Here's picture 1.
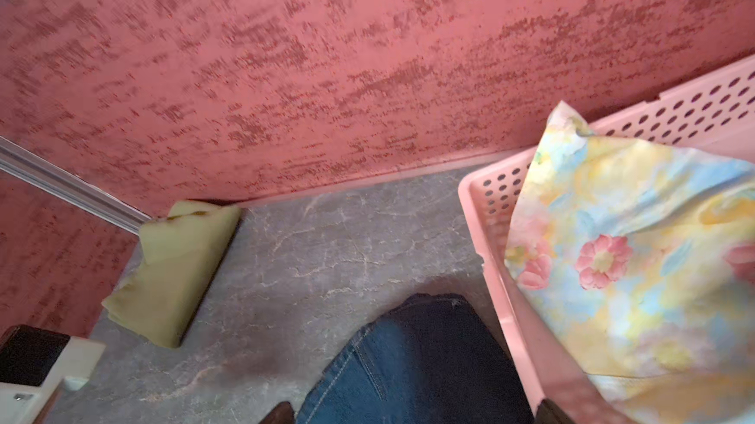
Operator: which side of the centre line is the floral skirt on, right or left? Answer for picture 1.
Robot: Right.
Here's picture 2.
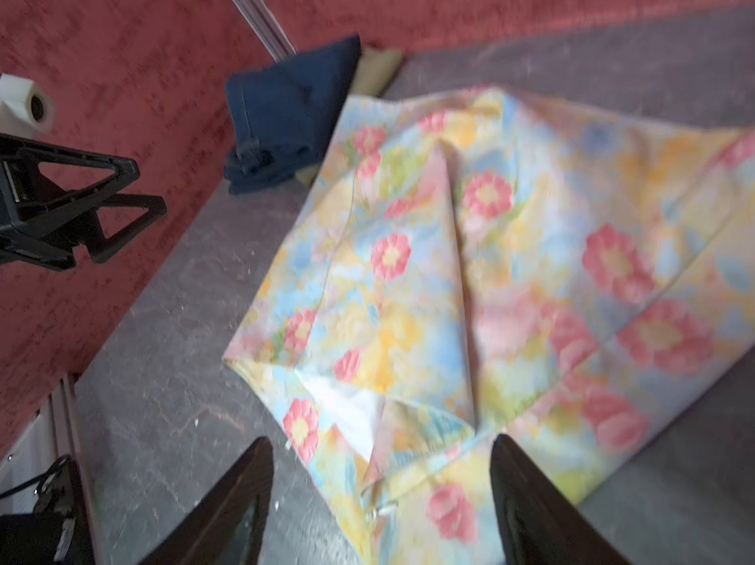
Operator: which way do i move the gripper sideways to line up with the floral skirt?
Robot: Right.
